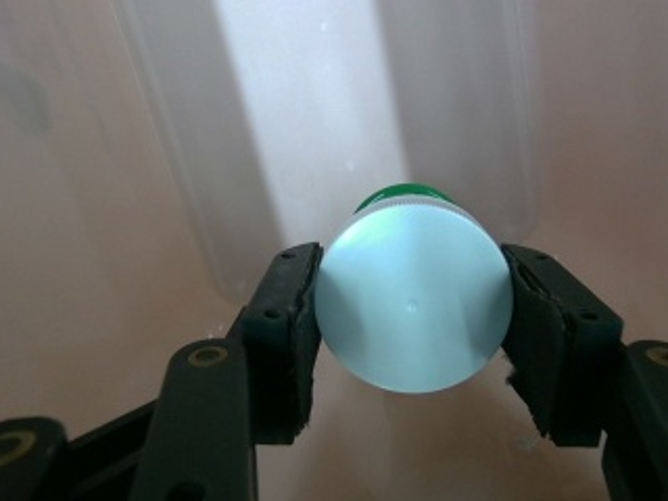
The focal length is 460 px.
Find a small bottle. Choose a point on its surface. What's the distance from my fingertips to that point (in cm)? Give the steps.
Where the fingertips would meet: pixel (404, 276), depth ≈ 11.2 cm
Small bottle: pixel (412, 312), depth ≈ 9.0 cm
Forward = object depth - fingertip depth = 9.0 - 11.2 = -2.2 cm
Right of the fingertips ≈ 0.0 cm
Down from the fingertips ≈ 0.6 cm
Distance = √(forward² + right² + down²) = √((-2.2)² + 0.0² + 0.6²) = 2.3 cm
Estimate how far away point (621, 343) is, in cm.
7.0
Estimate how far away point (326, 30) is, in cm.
16.6
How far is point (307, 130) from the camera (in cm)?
17.6
